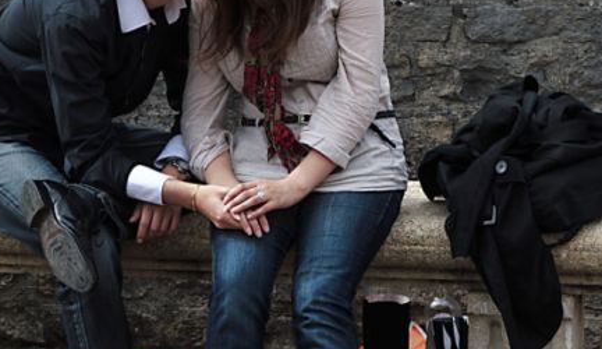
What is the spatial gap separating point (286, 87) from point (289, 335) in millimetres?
2145

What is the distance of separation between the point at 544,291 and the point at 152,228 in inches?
35.7

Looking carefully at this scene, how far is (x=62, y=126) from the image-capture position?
8.07 metres

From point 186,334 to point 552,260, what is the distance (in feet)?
8.53

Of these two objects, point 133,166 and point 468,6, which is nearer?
point 133,166

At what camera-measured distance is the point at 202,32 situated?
8314 millimetres

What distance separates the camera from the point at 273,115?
830cm

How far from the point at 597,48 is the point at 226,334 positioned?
7.49 ft

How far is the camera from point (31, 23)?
823 cm

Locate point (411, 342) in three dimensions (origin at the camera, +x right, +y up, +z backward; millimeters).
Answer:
(295, -447, -10032)

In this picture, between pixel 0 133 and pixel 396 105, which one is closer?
pixel 0 133

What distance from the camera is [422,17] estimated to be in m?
9.86

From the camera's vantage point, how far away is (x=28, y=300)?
1051 centimetres

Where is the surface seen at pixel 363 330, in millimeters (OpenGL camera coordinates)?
(156, -391, -9481)

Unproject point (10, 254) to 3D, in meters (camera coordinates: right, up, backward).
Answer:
(-0.66, -0.18, -8.51)

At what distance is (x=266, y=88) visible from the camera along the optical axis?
826cm

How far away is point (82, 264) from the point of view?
308 inches

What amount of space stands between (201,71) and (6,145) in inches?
18.5

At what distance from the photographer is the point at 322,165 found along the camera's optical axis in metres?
8.08

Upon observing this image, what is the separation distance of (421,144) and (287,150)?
182 centimetres

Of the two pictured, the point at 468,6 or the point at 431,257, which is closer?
the point at 431,257
